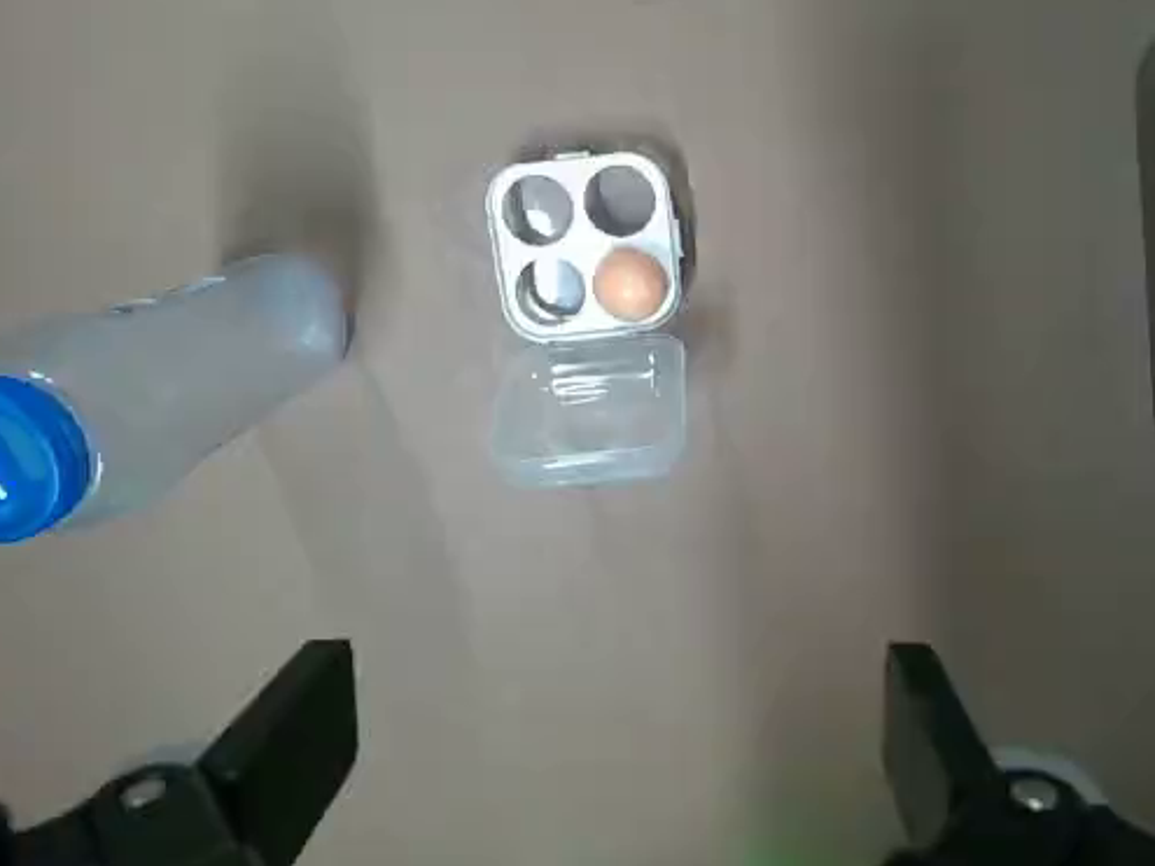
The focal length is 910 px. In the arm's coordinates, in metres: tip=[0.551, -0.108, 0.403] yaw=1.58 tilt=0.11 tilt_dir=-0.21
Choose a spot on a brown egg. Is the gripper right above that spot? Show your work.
Brown egg: at (631, 285)
Going straight down, the gripper lands at: (687, 292)
Offset right in the image ≈ -0.029 m
Offset up in the image ≈ 0.011 m
Image right, in the arm's axes = (cos(yaw), sin(yaw)) = (cos(1.58), sin(1.58)) = (-0.009, 1.000)
Image up, in the arm's axes = (-sin(yaw), cos(yaw)) = (-1.000, -0.009)
Move = offset right · image right + offset up · image up = -0.029 · (-0.009, 1.000) + 0.011 · (-1.000, -0.009) = (-0.011, -0.029) m
Goal = tip + move = (0.551, -0.108) + (-0.011, -0.029) = (0.540, -0.137) m
Distance to move = √((-0.011)² + (-0.029)²) = 0.031 m
Lined up (within 0.02 m)? 0.031 ≥ 0.02, so no
